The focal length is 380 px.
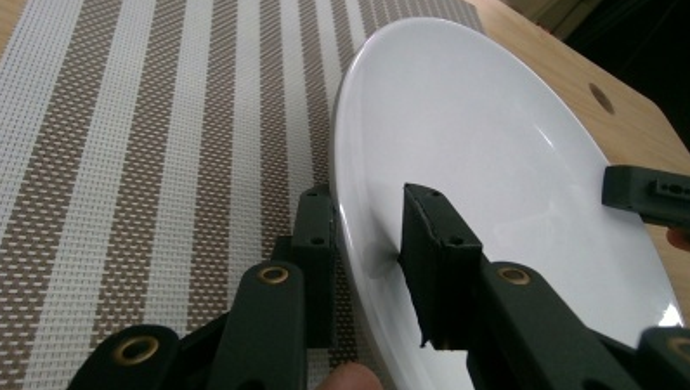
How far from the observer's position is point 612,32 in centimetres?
132.9

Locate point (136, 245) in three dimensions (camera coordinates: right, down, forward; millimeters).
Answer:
(-60, 14, 106)

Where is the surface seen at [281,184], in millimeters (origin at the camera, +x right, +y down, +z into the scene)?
(-24, -4, 143)

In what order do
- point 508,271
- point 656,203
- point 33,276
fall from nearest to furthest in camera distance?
point 508,271 < point 33,276 < point 656,203

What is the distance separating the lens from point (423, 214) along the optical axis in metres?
0.086

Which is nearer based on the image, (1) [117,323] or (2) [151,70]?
(1) [117,323]

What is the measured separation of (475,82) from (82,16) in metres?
0.172

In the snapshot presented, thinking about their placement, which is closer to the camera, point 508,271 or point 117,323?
point 508,271

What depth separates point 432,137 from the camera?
0.170m

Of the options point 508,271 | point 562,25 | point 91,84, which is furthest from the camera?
point 562,25

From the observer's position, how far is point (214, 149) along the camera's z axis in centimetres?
13.4

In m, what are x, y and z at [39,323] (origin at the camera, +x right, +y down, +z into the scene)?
(-0.073, 0.030, 0.087)

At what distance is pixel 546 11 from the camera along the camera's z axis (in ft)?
5.663

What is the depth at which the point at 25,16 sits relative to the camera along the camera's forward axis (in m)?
0.119

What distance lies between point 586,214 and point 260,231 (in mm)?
179

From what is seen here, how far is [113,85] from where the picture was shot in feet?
0.408

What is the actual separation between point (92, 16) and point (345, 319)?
0.454 feet

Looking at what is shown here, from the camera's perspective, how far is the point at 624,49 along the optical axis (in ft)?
4.185

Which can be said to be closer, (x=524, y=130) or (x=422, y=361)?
(x=422, y=361)

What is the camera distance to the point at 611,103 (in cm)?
48.1

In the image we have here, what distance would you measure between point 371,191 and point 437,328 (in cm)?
5.1

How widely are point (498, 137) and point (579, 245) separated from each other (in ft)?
0.232

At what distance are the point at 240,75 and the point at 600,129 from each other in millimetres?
403
